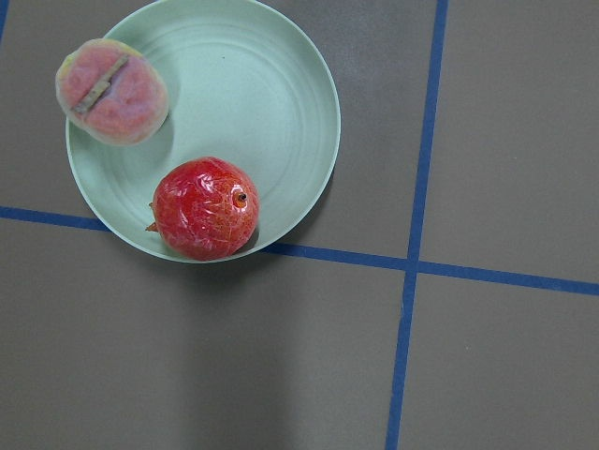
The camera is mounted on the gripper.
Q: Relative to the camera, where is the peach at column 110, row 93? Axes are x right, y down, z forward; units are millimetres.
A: (-140, -96, 320)
